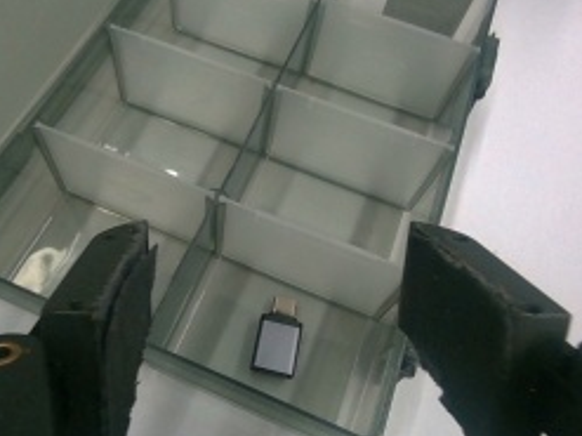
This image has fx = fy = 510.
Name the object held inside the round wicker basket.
There's no wicker basket; the container is a clear, rectangular divided box.
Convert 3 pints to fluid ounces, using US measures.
Three US pints equal 48 US fluid ounces.
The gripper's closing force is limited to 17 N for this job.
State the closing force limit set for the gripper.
17 N
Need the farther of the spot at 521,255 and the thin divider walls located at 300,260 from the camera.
the spot at 521,255
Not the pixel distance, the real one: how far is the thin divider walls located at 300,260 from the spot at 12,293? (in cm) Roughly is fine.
about 9 cm
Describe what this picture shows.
Two dark gripper fingers reach toward a clear divided box on a white surface, with a small black and grey connector in one front compartment and a whitish item in another.
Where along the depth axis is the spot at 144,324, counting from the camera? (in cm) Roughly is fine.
about 9 cm
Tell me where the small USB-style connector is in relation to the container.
The small connector is lying in one of the front compartments of the clear divided box.
